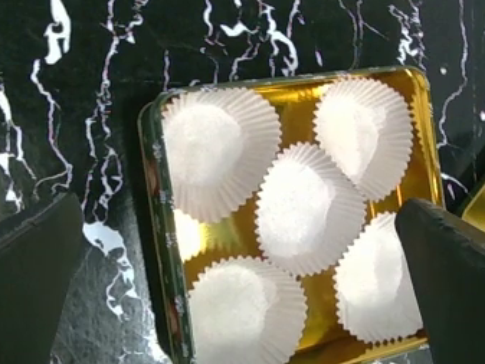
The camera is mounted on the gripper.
Using depth, how far is the tin located at (157, 220) from point (254, 210)? Give it in centimeters. Just the number.
Answer:
6
Camera distance of the tin located at (157, 220)? Give it in centimeters. Just the number.
Answer:
32
Tell me how far into the scene point (254, 210) sits, measured from the camera. Give it in centimeters. Just the number.
Answer:
33
What's the range from the camera to point (307, 78)? Give it in centimeters. Just the number.
Answer:
32
What's the z-distance of point (452, 327) from the camera? Give it in centimeters. Just the number.
Answer:
12
Point (346, 336) is how far from the camera? Give it in centimeters. Just the number.
Answer:
35
What's the distance to point (398, 268) from the camera position? Give it in centimeters. Just the number.
Answer:
36
